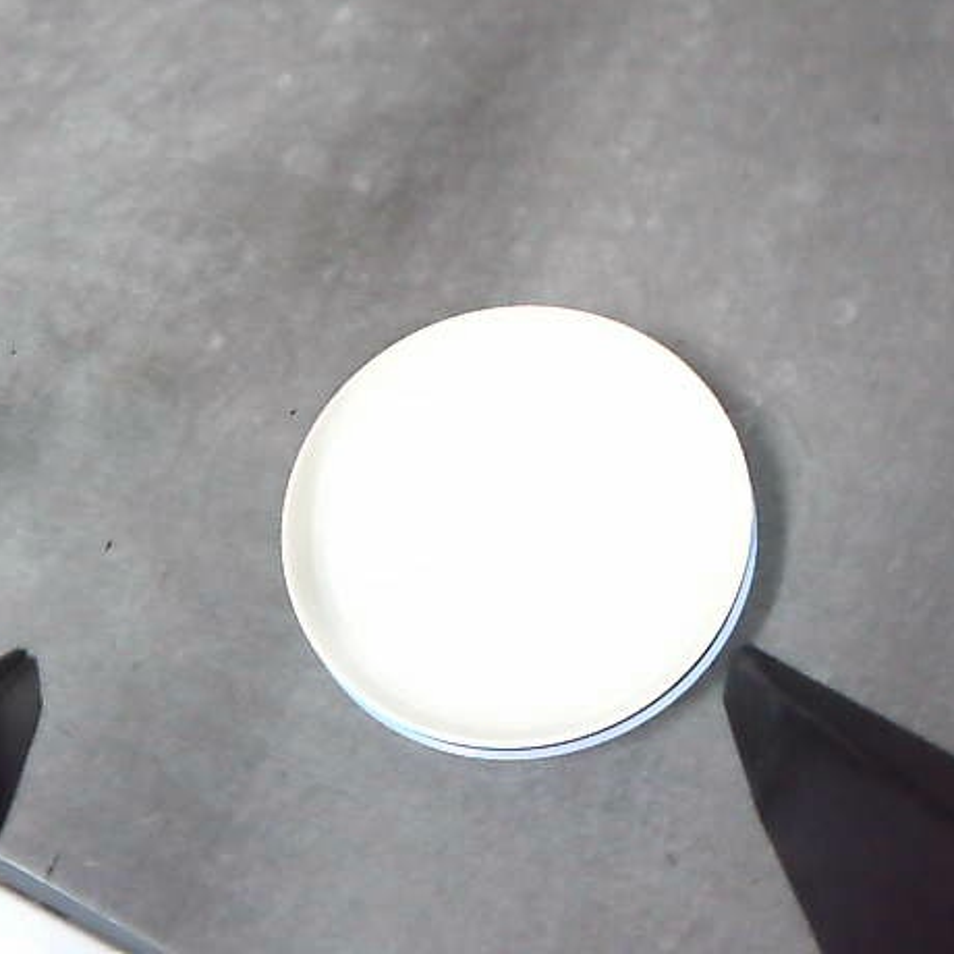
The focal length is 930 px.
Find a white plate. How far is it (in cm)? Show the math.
Location: (519, 519)
Edge pixels: (283, 530), (753, 530)
Size in pixels = 753 - 283 = 470 px
Real size ~ 20.7 cm
Distance = focal length * real size / size in pixels = 930 * 20.7 / 470 = 41.0 cm
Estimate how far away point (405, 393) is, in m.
0.470
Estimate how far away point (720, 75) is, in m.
0.533
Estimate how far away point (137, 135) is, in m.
0.677
